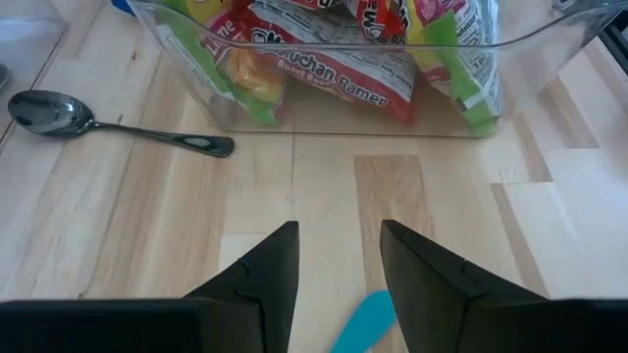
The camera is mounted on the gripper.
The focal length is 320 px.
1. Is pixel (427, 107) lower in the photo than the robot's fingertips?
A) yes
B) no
B) no
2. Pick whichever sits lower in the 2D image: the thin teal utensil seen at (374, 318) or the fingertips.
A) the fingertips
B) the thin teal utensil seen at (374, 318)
B) the thin teal utensil seen at (374, 318)
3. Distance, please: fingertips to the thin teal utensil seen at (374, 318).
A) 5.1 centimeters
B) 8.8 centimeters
B) 8.8 centimeters
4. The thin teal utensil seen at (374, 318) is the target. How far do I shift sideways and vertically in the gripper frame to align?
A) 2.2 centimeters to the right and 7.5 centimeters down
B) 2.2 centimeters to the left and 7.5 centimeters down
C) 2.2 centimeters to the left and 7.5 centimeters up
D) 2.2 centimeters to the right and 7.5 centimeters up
A) 2.2 centimeters to the right and 7.5 centimeters down
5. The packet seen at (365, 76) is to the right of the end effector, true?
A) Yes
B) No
A) Yes
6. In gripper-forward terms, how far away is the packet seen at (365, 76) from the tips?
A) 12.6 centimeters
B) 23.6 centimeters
A) 12.6 centimeters
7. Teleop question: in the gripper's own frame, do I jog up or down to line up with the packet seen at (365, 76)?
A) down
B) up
B) up
